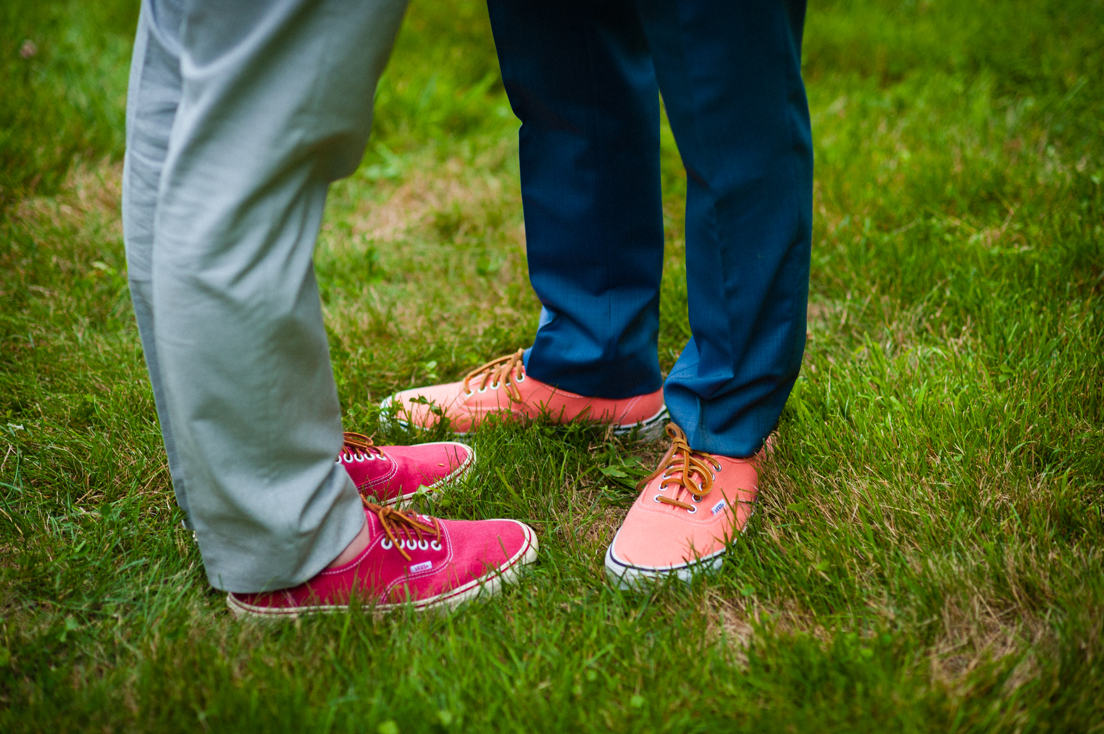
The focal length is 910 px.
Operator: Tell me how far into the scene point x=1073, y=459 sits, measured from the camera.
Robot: 89.1 centimeters
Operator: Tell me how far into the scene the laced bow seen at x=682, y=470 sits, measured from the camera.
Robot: 87.3 centimeters
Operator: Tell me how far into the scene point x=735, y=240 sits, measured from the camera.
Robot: 77.9 centimeters
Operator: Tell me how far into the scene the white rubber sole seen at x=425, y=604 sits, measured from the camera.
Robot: 79.3 centimeters
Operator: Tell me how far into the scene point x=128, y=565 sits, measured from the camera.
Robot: 82.4 centimeters
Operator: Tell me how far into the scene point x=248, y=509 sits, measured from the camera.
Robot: 69.0 centimeters
